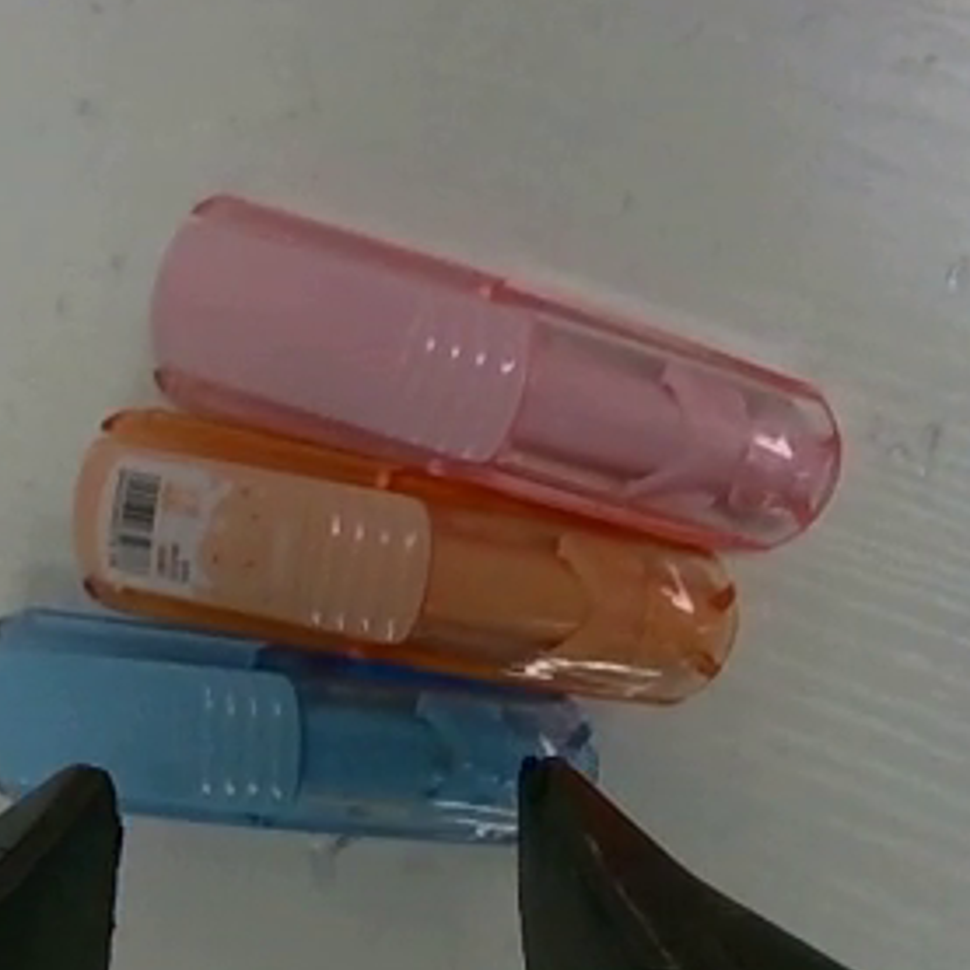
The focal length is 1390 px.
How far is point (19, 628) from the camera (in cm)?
18.9
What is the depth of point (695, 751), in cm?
17.3
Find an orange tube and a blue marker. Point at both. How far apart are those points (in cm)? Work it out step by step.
Orange tube: at (211, 523), depth ≈ 17.5 cm
Blue marker: at (211, 726), depth ≈ 18.0 cm
Offset in the image plane ≈ 2.6 cm
Depth offset = 18.0 - 17.5 = 0.5 cm
Straight-line distance = √(offset in the image plane² + depth offset²) = √(2.6² + 0.5²) = 2.6 cm
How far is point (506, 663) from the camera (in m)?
0.17
